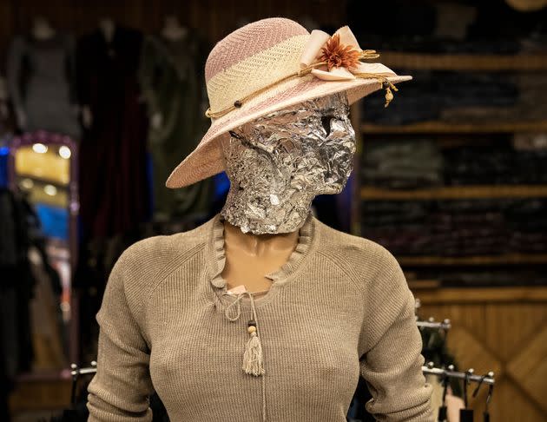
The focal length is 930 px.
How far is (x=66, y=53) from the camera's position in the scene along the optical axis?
16.8 feet

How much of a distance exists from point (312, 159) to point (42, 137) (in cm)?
375

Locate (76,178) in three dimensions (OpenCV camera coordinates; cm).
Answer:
(-109, -18, 520)

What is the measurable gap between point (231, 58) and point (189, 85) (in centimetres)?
334

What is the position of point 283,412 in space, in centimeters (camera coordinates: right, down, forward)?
(2, 37, 169)

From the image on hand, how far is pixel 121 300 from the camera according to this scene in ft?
6.06

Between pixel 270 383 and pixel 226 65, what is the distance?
0.62 metres

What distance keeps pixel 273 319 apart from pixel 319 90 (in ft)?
1.40

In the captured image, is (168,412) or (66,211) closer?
(168,412)

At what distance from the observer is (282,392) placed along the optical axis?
1.69 meters

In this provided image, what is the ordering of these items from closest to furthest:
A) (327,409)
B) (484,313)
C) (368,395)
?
(327,409)
(368,395)
(484,313)

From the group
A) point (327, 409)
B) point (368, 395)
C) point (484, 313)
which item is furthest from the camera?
point (484, 313)

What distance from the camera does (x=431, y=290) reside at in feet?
15.6

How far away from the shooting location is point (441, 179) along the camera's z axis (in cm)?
483

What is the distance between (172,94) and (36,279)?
127cm

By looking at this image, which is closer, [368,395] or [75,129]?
[368,395]

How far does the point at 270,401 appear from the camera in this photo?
169 cm

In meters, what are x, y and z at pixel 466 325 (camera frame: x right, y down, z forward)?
(0.98, 0.58, 4.76)

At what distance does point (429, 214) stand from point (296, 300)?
3184 millimetres

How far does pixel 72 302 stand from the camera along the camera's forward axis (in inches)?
209

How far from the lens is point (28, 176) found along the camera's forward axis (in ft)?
17.1

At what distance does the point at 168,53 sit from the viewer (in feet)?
16.8

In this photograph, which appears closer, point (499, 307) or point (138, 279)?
point (138, 279)
